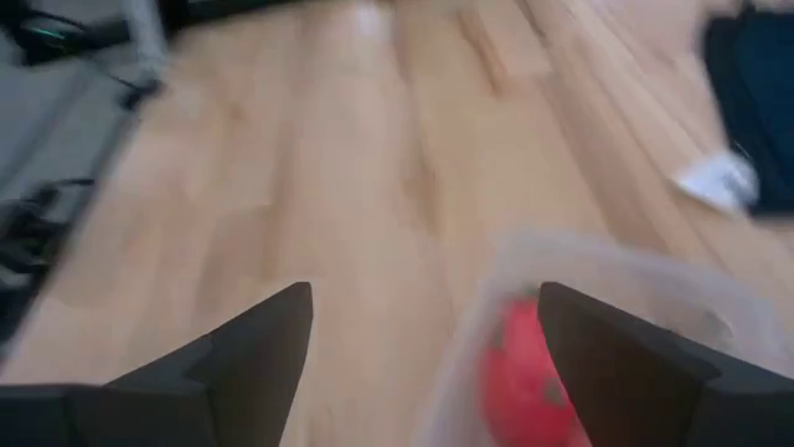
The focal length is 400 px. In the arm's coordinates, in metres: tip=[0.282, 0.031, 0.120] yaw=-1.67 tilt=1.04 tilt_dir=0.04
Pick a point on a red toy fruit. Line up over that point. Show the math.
Red toy fruit: pixel (527, 409)
Going straight down, the gripper lands at: (472, 415)
Gap right in the image ≈ 0.026 m
Gap up in the image ≈ -0.008 m
Image right, in the arm's axes = (cos(yaw), sin(yaw)) = (cos(-1.67), sin(-1.67)) = (-0.099, -0.995)
Image up, in the arm's axes = (-sin(yaw), cos(yaw)) = (0.995, -0.099)
Move = gap right × image right + gap up × image up = 0.026 × (-0.099, -0.995) + (-0.008) × (0.995, -0.099) = (-0.011, -0.025) m
Target = tip + move = (0.282, 0.031) + (-0.011, -0.025) = (0.271, 0.006) m
Length of the move = √((-0.011)² + (-0.025)²) = 0.027 m
Lined up before the move (within 0.02 m)? 0.027 ≥ 0.02, so no
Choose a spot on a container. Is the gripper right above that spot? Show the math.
Container: pixel (679, 296)
Going straight down, the gripper lands at: (472, 415)
Gap right in the image ≈ 0.125 m
Gap up in the image ≈ 0.058 m
Image right, in the arm's axes = (cos(yaw), sin(yaw)) = (cos(-1.67), sin(-1.67)) = (-0.099, -0.995)
Image up, in the arm's axes = (-sin(yaw), cos(yaw)) = (0.995, -0.099)
Move = gap right × image right + gap up × image up = 0.125 × (-0.099, -0.995) + 0.058 × (0.995, -0.099) = (0.045, -0.130) m
Target = tip + move = (0.282, 0.031) + (0.045, -0.130) = (0.327, -0.099) m
Length of the move = √(0.045² + (-0.130)²) = 0.138 m
Lined up (within 0.02 m)? 0.138 ≥ 0.02, so no
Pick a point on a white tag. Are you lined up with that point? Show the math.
White tag: pixel (721, 180)
Going straight down, the gripper lands at: (472, 415)
Gap right in the image ≈ 0.182 m
Gap up in the image ≈ 0.138 m
Image right, in the arm's axes = (cos(yaw), sin(yaw)) = (cos(-1.67), sin(-1.67)) = (-0.099, -0.995)
Image up, in the arm's axes = (-sin(yaw), cos(yaw)) = (0.995, -0.099)
Move = gap right × image right + gap up × image up = 0.182 × (-0.099, -0.995) + 0.138 × (0.995, -0.099) = (0.119, -0.195) m
Target = tip + move = (0.282, 0.031) + (0.119, -0.195) = (0.401, -0.164) m
Length of the move = √(0.119² + (-0.195)²) = 0.228 m
Lined up (within 0.02 m)? 0.228 ≥ 0.02, so no
